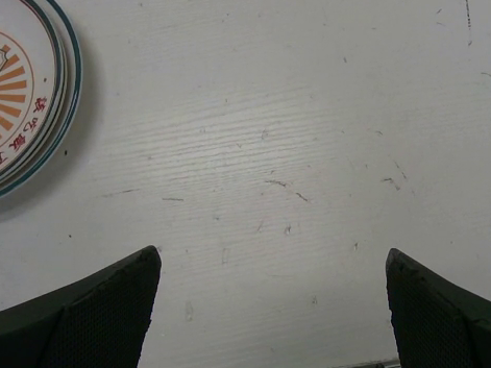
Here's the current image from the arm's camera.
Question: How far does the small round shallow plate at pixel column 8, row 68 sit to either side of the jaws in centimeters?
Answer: 21.6 cm to the left

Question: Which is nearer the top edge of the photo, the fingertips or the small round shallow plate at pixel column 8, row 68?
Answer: the small round shallow plate at pixel column 8, row 68

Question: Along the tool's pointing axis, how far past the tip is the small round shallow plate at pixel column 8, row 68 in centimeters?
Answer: 20.7 cm

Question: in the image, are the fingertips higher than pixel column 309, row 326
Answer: yes

